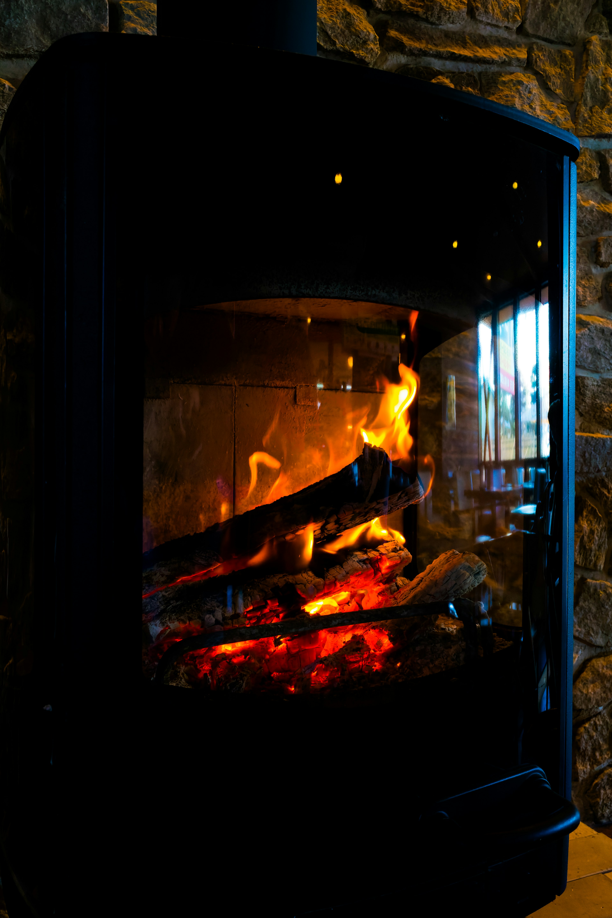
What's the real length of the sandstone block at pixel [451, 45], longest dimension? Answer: 17.6 centimetres
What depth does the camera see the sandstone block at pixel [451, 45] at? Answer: 84.6 centimetres
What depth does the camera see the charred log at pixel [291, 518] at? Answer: 63.0 centimetres
